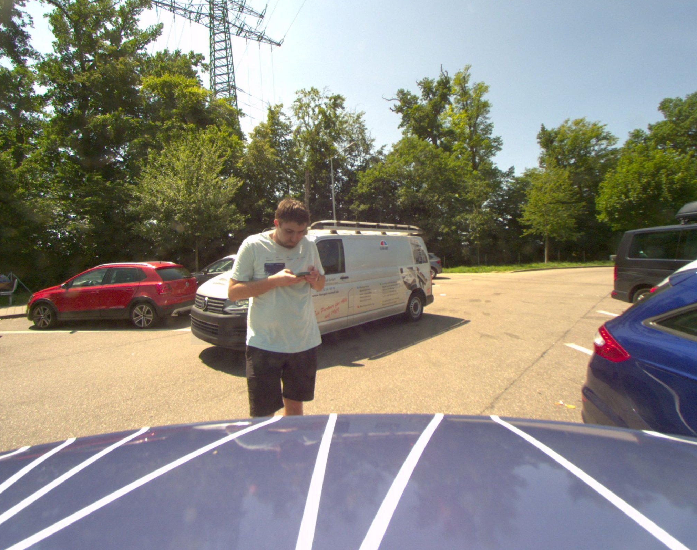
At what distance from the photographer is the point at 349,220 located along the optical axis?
1069 inches

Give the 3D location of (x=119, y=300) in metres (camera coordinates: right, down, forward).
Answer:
(-5.02, 0.55, 6.66)

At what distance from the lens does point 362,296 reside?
18.1ft

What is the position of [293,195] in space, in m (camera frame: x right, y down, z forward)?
(-5.22, -7.48, 28.75)

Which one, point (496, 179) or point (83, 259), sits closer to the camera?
point (83, 259)

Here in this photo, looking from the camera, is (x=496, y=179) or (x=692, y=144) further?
(x=692, y=144)

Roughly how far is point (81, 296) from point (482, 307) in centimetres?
1006

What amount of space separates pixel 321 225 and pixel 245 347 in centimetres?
2788

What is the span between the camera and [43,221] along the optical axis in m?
12.7

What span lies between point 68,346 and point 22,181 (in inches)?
414

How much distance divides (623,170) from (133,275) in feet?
117

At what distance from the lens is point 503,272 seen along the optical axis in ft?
71.9

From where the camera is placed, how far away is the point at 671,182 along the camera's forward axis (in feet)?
81.2

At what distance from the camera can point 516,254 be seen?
117ft

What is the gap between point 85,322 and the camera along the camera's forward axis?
6746mm

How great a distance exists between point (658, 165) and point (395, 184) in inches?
789

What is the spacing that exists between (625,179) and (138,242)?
121 feet

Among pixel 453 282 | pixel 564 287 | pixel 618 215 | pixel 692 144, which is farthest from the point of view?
pixel 692 144

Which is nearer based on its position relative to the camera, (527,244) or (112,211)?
(112,211)

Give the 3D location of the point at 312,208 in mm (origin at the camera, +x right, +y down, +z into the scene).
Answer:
(-3266, -5974, 27379)

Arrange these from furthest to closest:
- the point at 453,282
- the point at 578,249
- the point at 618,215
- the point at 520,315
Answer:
the point at 578,249 > the point at 618,215 > the point at 453,282 > the point at 520,315

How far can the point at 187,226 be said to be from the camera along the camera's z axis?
16097mm

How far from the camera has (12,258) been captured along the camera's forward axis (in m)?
16.9
